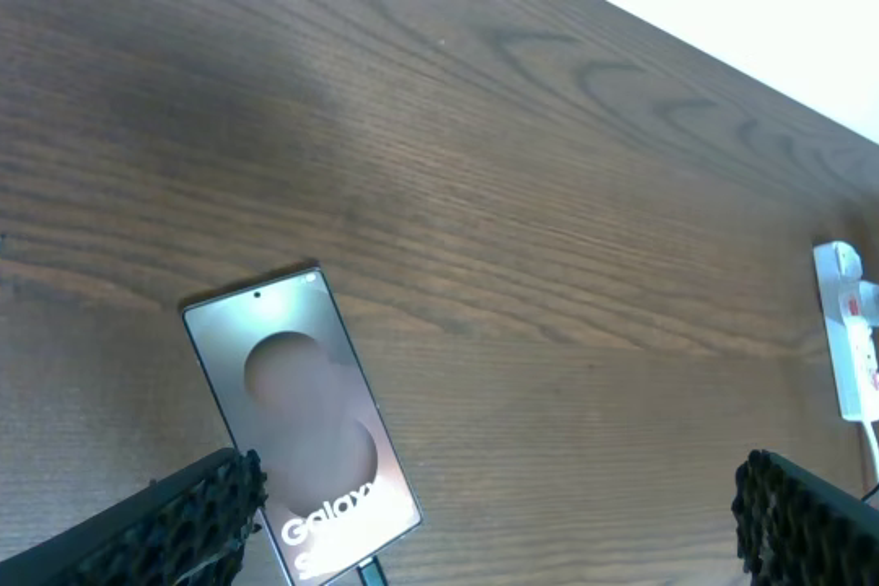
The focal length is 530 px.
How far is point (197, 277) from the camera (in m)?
0.28
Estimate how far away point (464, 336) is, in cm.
36.2
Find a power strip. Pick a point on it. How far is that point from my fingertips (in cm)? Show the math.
Where the fingertips would meet: pixel (495, 481), depth: about 9.5 cm
Power strip: pixel (857, 308), depth: about 57.6 cm
Forward = object depth - fingertip depth = 57.6 - 9.5 = 48.1 cm
Right of the fingertips: about 39.2 cm
Down from the fingertips: about -1.8 cm
Distance = sqrt(forward^2 + right^2 + down^2) = sqrt(48.1^2 + 39.2^2 + (-1.8)^2) = 62.1 cm
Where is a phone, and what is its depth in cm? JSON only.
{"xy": [266, 331], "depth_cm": 28.7}
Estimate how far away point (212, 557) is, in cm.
8.7
